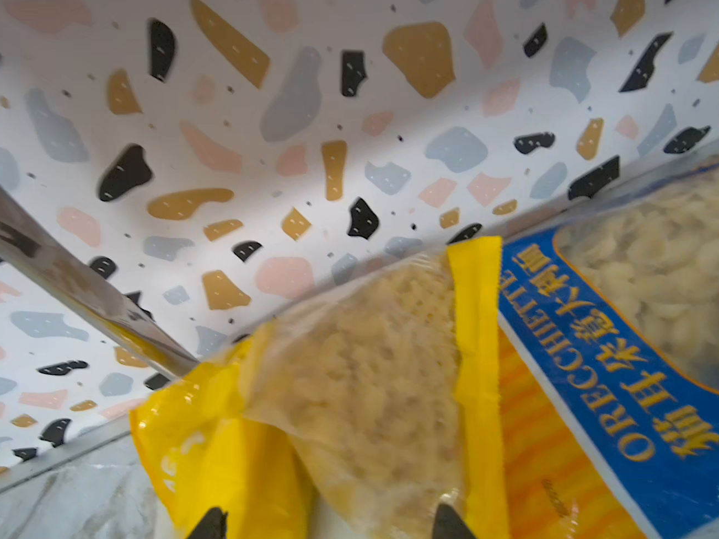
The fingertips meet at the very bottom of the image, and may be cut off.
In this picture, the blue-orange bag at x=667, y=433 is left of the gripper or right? right
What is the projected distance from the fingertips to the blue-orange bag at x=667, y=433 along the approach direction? 5.6 centimeters
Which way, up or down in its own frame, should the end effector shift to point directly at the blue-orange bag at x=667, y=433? down
